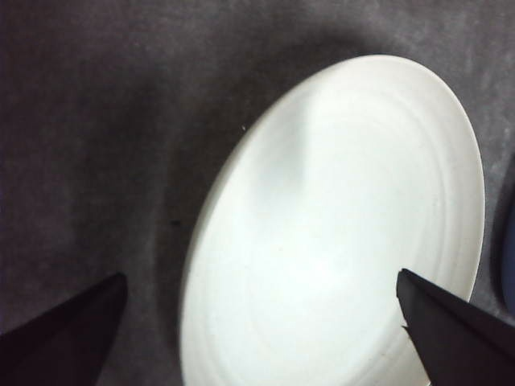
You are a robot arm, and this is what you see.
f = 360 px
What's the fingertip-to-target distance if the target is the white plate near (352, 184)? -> 8.6 centimetres
